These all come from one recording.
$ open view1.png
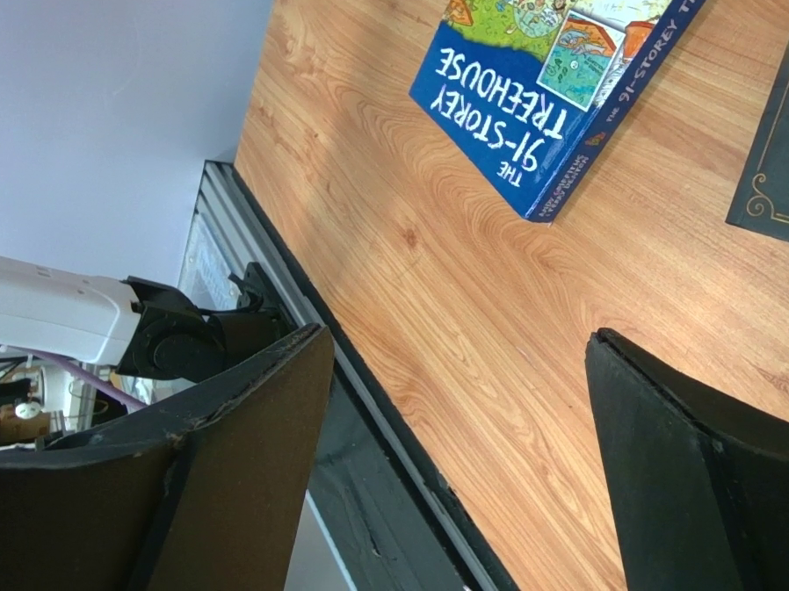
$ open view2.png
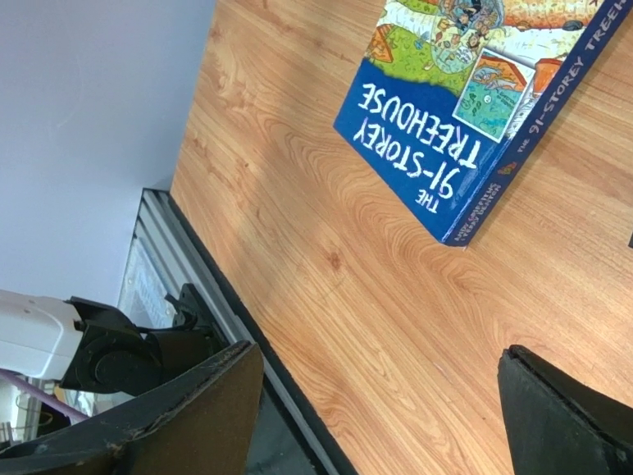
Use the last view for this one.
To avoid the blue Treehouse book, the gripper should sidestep left.
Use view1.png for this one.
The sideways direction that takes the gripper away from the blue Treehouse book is left.
